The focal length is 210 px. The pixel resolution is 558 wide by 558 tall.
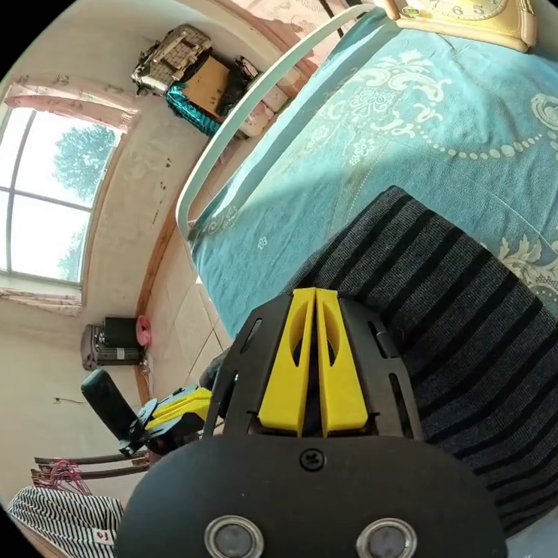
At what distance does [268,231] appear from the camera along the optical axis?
0.324m

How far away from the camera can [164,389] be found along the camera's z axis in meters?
1.931

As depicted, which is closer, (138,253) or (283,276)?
(283,276)

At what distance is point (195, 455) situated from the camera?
0.043m

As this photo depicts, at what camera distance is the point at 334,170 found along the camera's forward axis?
0.864 ft

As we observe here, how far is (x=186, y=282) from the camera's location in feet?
5.742

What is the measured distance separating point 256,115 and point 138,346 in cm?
300.6

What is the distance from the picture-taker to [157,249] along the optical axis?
7.468 feet

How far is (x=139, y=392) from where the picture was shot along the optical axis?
2346 millimetres

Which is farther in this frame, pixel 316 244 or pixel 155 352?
pixel 155 352

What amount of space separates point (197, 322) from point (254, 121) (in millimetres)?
1486

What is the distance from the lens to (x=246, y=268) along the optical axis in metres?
0.342

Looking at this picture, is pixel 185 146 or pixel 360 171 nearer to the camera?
pixel 360 171

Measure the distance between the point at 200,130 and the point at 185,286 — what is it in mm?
1449

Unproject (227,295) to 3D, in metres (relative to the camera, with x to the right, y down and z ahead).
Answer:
(-0.091, 0.027, 0.365)

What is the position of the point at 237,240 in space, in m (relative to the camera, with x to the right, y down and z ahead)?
(-0.076, -0.068, 0.375)

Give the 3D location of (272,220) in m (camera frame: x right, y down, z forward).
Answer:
(-0.011, -0.091, 0.324)

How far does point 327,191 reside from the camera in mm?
264

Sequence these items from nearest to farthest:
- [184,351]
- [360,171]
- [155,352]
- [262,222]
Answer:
[360,171] → [262,222] → [184,351] → [155,352]

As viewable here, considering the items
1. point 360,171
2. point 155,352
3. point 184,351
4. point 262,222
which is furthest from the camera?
point 155,352

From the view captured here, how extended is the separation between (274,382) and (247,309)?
0.849 ft

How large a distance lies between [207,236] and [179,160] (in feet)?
6.496

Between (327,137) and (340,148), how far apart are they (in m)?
0.041
